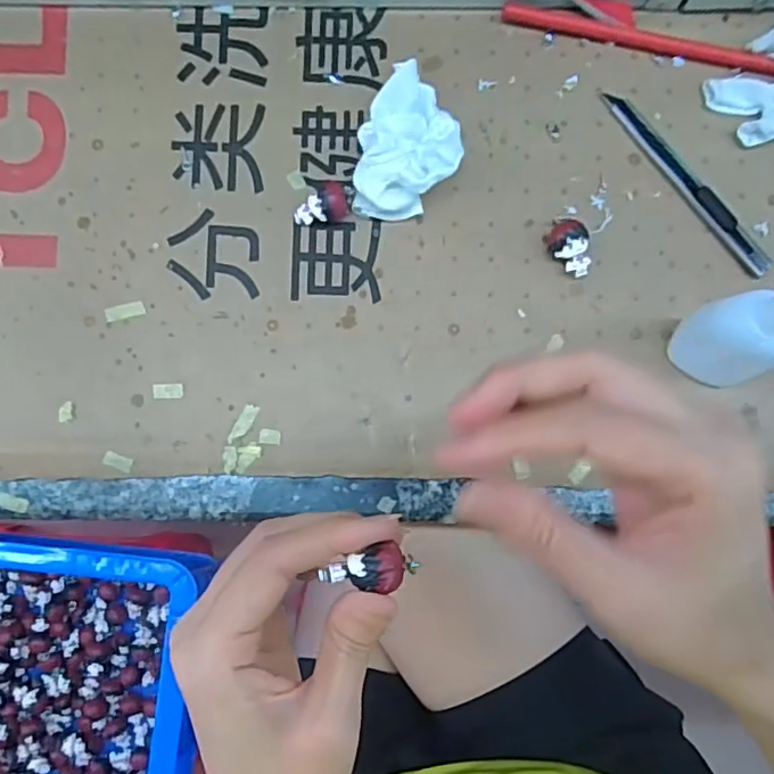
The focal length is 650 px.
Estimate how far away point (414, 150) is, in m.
0.331
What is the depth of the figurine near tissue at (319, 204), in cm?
35.2
